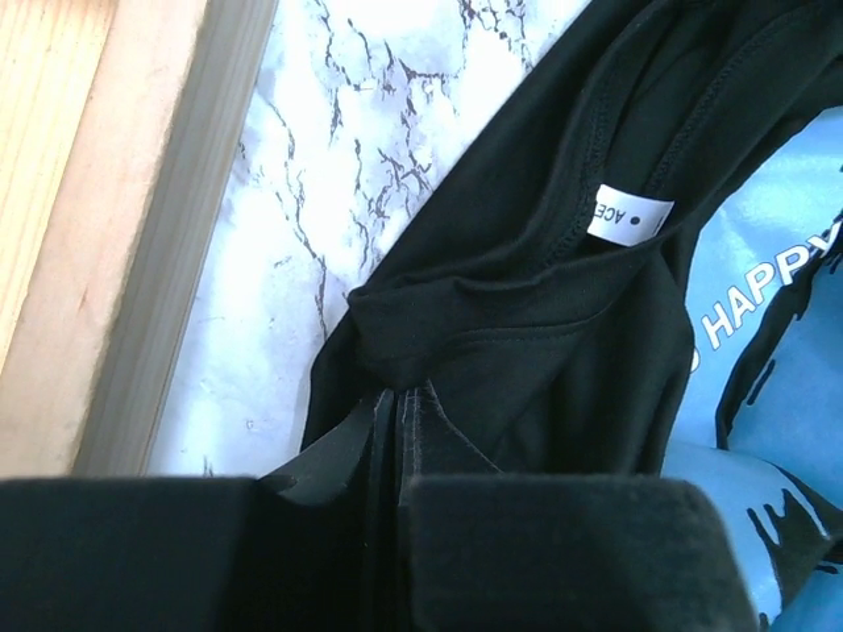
how wide would u say the white label at (627,220) is
Round it. Answer: about 2cm
